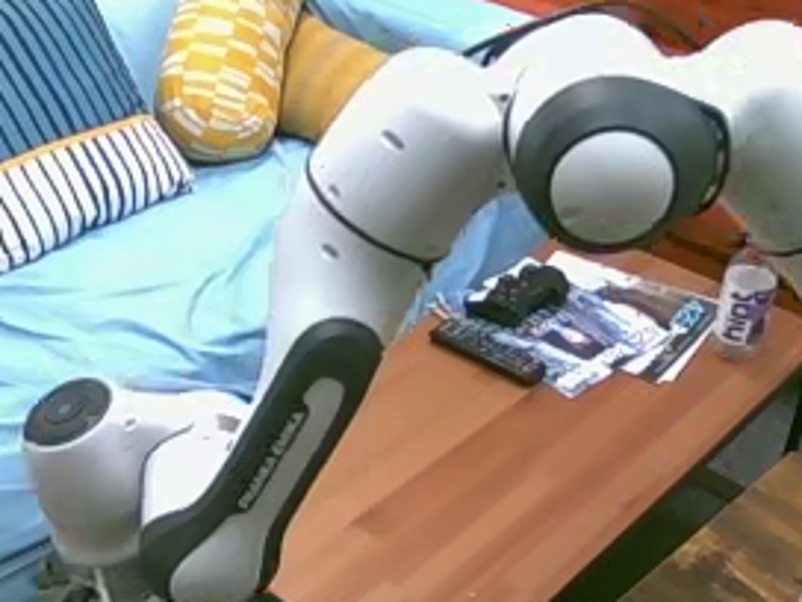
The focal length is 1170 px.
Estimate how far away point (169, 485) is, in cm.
83.7
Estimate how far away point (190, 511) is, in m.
0.80
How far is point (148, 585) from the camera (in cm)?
93.6
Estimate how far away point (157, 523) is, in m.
0.82
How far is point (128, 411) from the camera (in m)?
0.85
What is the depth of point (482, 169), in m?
0.75
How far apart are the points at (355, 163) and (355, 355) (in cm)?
12.3
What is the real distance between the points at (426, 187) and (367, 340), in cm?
10.6
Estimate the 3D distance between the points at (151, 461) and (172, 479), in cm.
4.2
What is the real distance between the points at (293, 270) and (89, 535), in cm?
27.3
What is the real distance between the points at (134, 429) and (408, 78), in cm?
32.6
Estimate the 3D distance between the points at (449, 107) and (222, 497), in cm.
29.8
